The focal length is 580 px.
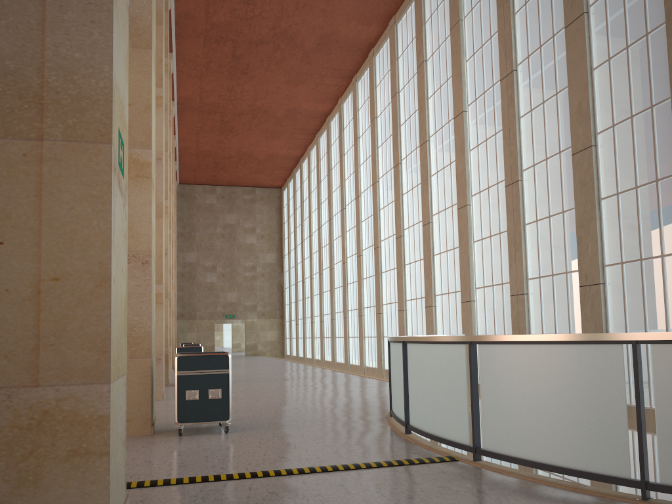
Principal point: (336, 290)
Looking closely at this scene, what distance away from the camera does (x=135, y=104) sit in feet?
37.9

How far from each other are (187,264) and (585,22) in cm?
4801

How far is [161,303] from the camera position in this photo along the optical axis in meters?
17.7

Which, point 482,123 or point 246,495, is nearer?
point 246,495

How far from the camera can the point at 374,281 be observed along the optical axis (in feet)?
104

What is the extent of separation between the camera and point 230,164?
52.0 metres

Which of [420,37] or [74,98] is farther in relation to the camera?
[420,37]

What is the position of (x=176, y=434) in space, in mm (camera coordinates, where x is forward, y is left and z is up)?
(11168, 3060, -2770)

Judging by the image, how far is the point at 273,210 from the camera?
198 ft

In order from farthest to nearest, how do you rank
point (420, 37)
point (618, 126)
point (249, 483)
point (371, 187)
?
point (371, 187), point (420, 37), point (618, 126), point (249, 483)

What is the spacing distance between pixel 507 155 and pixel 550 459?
13421 millimetres

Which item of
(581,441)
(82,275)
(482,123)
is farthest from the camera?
(482,123)

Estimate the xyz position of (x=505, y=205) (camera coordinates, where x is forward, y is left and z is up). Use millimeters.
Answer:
(18863, -5510, 2761)

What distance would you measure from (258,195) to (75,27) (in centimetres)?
5568

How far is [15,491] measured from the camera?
464 cm

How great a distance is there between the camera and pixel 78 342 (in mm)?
4854

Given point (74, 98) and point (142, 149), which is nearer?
point (74, 98)

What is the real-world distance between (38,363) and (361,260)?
29.3 metres

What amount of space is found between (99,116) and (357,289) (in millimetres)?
30091

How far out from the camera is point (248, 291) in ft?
194

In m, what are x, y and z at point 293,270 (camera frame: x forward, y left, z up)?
(54.92, 4.00, 1.83)

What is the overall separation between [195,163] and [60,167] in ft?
159

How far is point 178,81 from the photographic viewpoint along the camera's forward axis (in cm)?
3505
